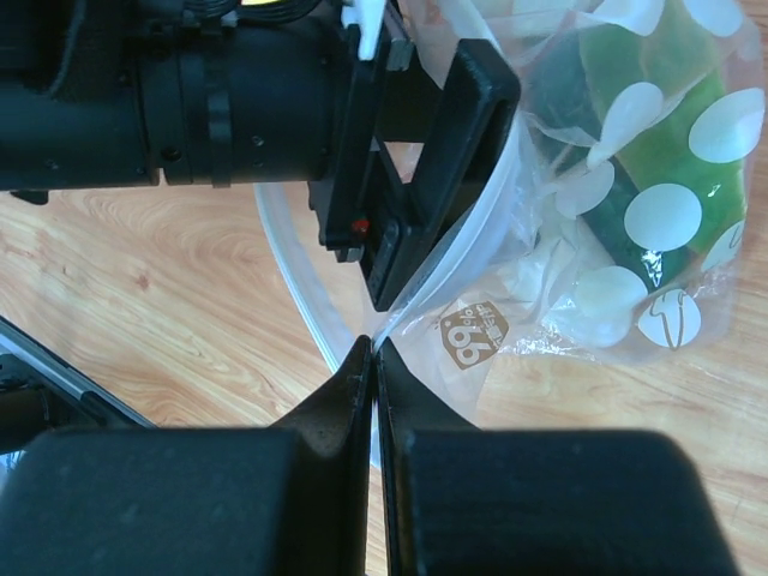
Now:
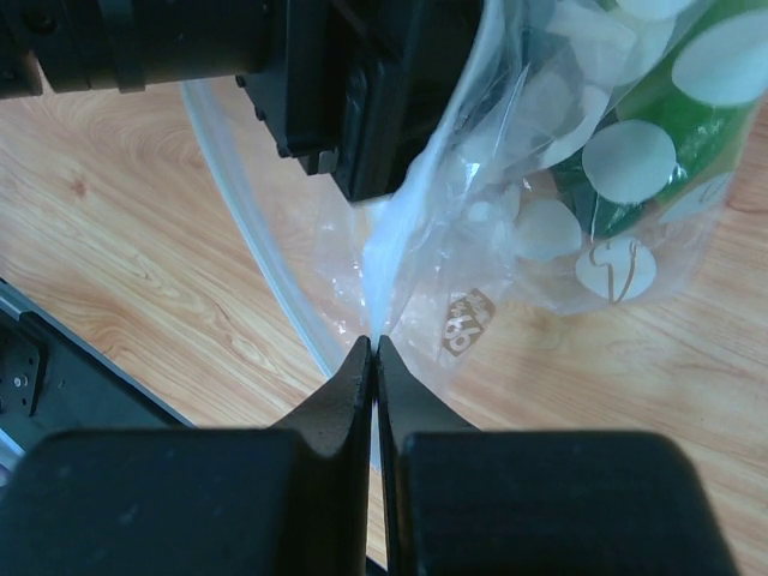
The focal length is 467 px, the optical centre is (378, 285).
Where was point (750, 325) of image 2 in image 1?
[697, 367]
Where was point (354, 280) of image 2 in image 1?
hidden
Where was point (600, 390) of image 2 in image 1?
hidden
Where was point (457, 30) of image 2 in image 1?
moved
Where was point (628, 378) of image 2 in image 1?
[609, 417]
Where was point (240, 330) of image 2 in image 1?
[283, 397]
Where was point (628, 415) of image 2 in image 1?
hidden
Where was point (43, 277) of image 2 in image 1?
[105, 360]
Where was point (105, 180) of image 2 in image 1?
[166, 275]
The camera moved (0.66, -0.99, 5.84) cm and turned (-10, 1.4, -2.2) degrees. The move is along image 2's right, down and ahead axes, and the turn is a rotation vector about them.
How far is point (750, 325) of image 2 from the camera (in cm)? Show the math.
In image 1: (697, 367)
Lens distortion: small
With the camera's turn undone = (697, 367) rotated by (10, -1.4, 2.2) degrees = (674, 296)
Parallax in x = 674 - 750 = -76 px
Pixels from centre = 674 - 378 = 296 px
Depth = (focal length * move right - pixels from centre * move ahead) / parallax = (467 * 0.66 - 296 * 5.84) / (-76) = (308.22 - 1728.64) / (-76) = -1420.42 / (-76) = 18.7 cm
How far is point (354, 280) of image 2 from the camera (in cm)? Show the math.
In image 1: hidden, so can't triangulate
Depth: about 26.3 cm
